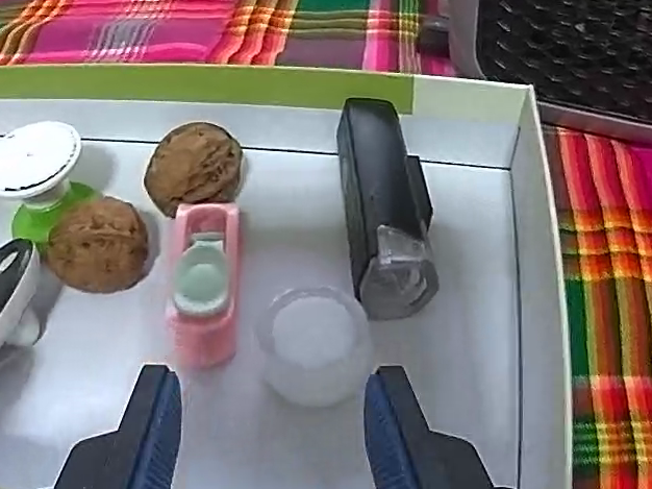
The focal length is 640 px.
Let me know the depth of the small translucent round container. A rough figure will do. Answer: 16 cm
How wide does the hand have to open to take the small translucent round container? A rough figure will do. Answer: 3 cm
